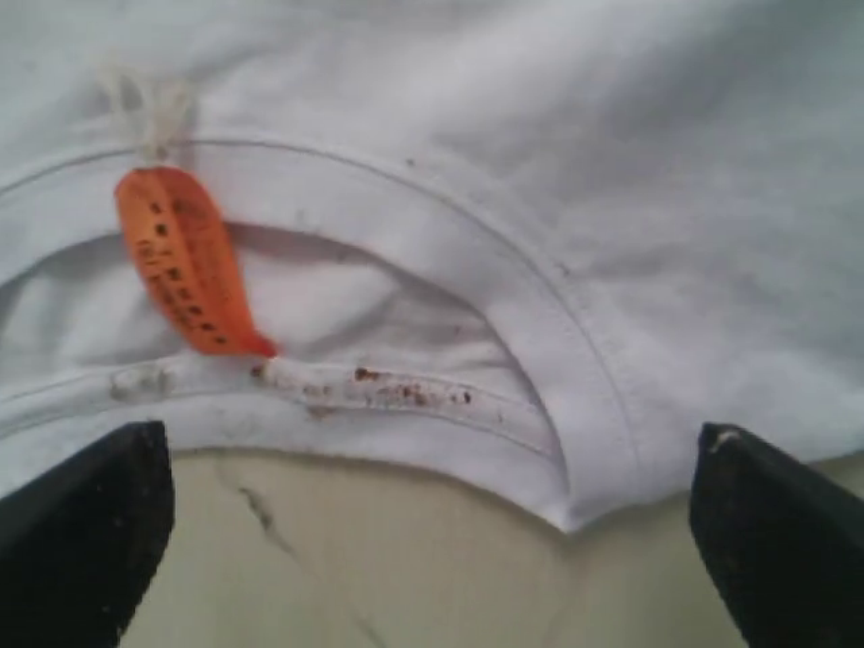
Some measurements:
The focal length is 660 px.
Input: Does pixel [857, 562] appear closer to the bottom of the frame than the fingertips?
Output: yes
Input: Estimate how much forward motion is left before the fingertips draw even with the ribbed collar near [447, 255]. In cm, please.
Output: roughly 4 centimeters
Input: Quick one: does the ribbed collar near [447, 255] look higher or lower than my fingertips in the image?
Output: higher
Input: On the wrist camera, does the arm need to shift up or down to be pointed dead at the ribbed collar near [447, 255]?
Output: up
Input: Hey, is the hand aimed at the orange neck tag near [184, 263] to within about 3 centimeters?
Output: no
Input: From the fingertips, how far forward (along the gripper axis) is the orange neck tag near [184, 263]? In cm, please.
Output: roughly 3 centimeters
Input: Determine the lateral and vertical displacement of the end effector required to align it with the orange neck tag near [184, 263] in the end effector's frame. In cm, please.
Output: left 5 centimeters, up 3 centimeters
